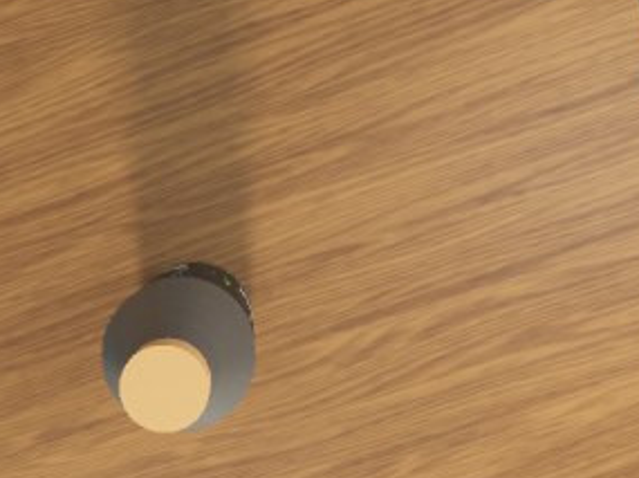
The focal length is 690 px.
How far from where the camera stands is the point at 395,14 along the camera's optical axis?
1.318 ft

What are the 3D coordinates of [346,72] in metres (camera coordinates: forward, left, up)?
(0.400, -0.013, 0.089)

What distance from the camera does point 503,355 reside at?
0.415 metres

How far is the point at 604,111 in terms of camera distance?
1.366 ft

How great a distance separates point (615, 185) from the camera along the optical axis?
0.419m

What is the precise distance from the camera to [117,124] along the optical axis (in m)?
0.386

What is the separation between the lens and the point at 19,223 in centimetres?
38.1

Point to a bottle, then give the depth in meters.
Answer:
(171, 366), 0.222 meters

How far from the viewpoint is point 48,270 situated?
384mm

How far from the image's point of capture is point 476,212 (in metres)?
0.410
